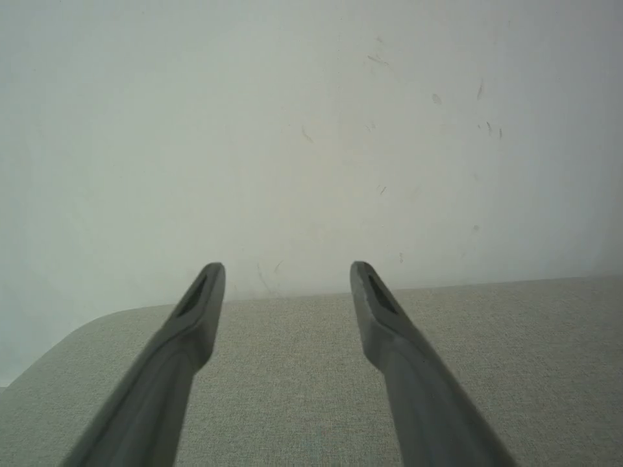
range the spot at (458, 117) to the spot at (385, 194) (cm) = 16
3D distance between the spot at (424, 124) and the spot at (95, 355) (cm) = 56
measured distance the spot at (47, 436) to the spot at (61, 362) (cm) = 13
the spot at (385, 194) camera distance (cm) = 53
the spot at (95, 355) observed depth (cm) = 39
